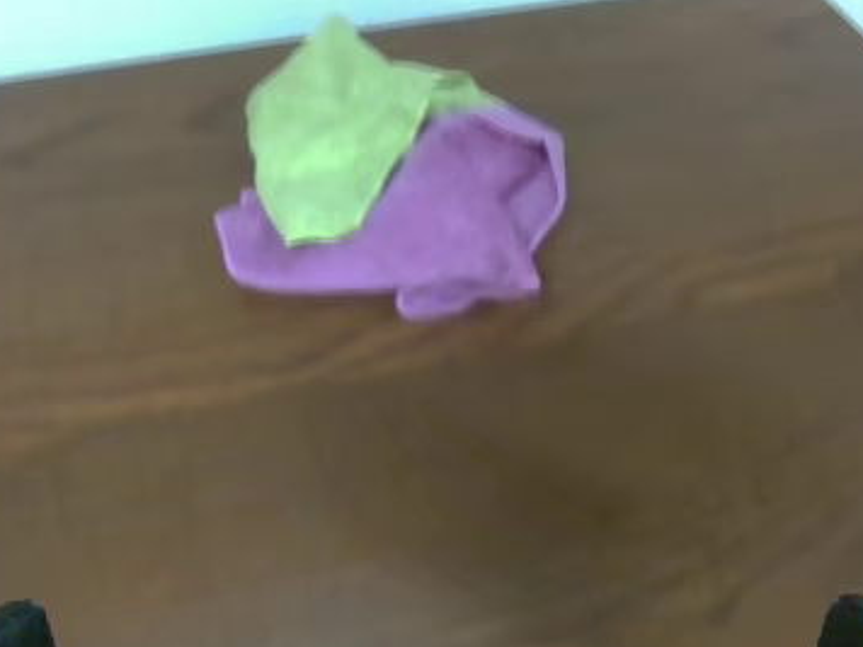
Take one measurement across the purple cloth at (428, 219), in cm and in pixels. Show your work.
Physical size ≈ 21.3 cm
Endpoints: (229, 268), (564, 187)
Size in pixels = √((564 − 229)² + (268 − 187)²) = 345 px
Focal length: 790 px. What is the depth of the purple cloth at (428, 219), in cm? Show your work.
Depth = focal length × physical size / size in pixels = 790 × 21.3 / 345 = 48.8 cm
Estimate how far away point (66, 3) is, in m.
0.595
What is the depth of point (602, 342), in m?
0.459
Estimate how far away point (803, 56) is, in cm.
63.0
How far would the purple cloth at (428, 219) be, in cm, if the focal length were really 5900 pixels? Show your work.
Depth = focal length × physical size / size in pixels = 5900 × 21.3 / 345 = 364.3 cm
